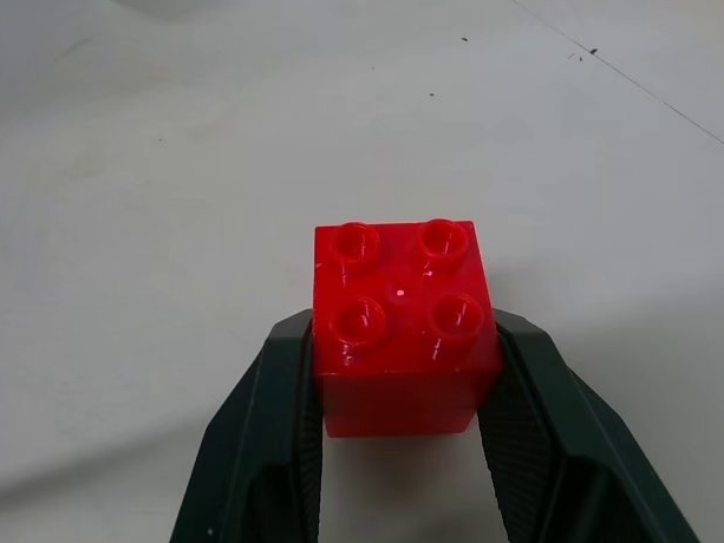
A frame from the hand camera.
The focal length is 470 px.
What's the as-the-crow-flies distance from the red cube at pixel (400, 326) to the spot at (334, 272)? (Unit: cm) 1.6
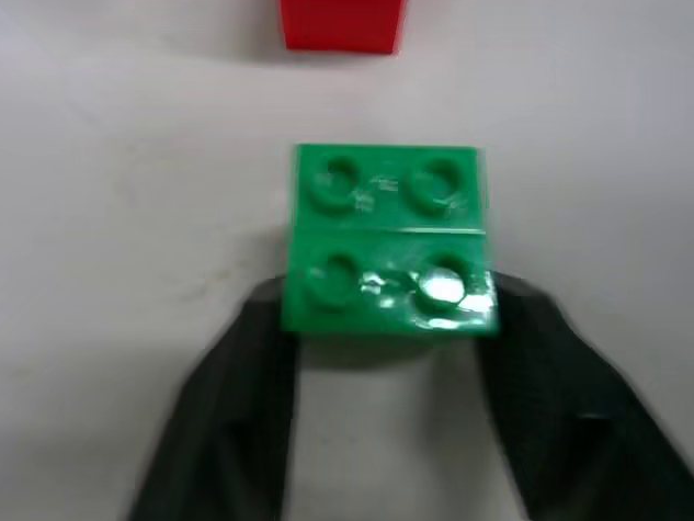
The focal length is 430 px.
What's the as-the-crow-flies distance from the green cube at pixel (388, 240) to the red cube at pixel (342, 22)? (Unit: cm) 5.9
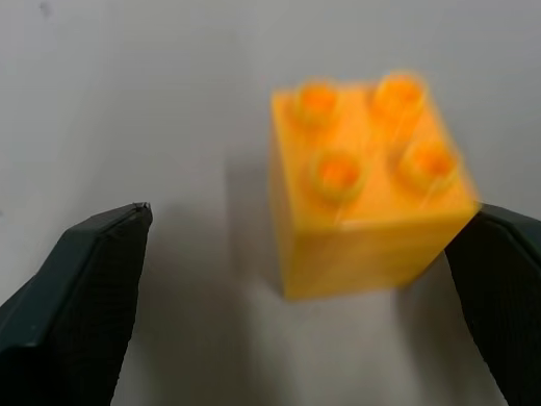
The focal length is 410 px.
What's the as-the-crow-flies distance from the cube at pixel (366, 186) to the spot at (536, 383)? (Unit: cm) 4.2
